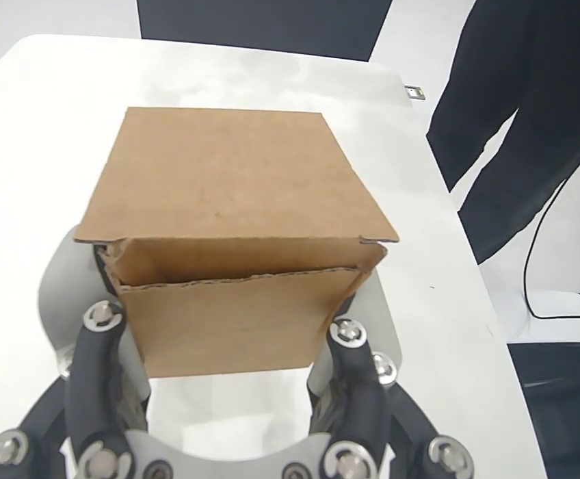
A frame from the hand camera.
less depth (the surface at (x=299, y=312) vs the surface at (x=13, y=318)): The surface at (x=299, y=312).
the carton located at (x=225, y=185) distance from lens: 3.9 inches.
depth at the surface at (x=288, y=258): 3.6 inches.
depth of the surface at (x=351, y=404): 2.9 inches.
farther from camera (the surface at (x=30, y=442) vs the surface at (x=375, y=56)): The surface at (x=375, y=56).
the surface at (x=38, y=445) depth from viewpoint: 2.5 inches.
distance between the surface at (x=288, y=258) and the carton located at (x=225, y=185): 1.2 inches.
